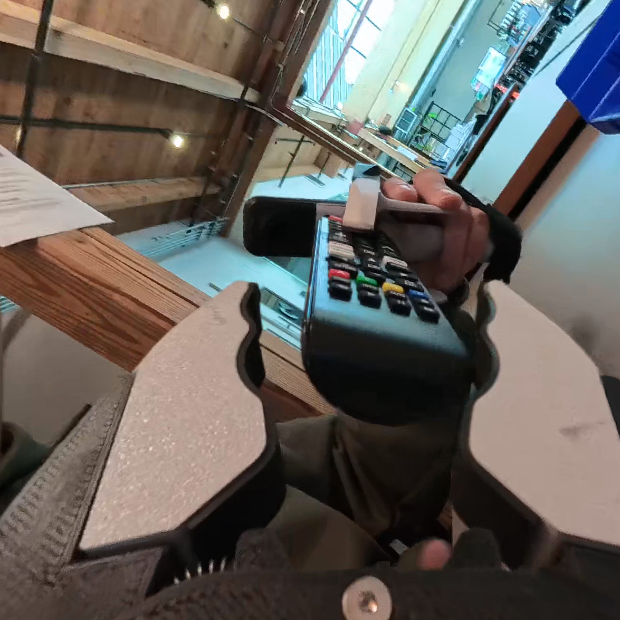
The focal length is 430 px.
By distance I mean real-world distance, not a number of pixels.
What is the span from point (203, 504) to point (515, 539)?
4.9cm

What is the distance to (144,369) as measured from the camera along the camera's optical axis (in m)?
0.10

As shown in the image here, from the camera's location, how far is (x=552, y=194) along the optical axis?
0.55 meters

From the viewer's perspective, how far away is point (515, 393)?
3.14 inches

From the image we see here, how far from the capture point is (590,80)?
39.1 centimetres

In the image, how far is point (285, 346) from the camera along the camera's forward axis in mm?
1016

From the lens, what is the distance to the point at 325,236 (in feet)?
0.60

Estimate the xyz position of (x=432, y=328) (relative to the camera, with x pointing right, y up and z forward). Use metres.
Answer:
(0.034, -0.005, 0.112)

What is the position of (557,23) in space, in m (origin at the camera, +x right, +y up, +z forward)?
(2.677, 3.097, 4.246)

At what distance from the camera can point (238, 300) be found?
117 mm

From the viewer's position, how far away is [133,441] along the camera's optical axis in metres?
0.08

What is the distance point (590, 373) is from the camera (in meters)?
0.08

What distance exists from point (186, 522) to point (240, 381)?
0.099 ft

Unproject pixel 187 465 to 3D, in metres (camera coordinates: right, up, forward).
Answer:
(-0.020, -0.026, 0.074)
